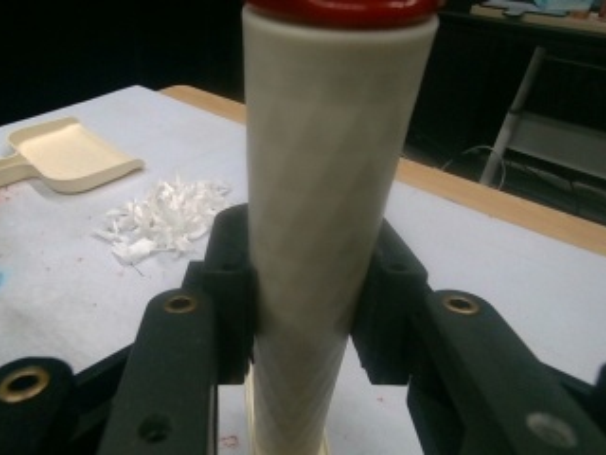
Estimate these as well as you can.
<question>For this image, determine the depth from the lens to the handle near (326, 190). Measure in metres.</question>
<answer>0.065m</answer>
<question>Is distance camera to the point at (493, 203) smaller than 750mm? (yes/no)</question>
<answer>yes</answer>
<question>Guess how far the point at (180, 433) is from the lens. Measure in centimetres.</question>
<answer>4.5cm</answer>
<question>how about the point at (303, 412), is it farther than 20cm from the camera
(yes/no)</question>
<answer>no</answer>
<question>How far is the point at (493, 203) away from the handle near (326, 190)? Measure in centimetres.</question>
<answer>49.2cm</answer>
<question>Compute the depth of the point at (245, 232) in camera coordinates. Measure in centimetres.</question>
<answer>9.2cm</answer>
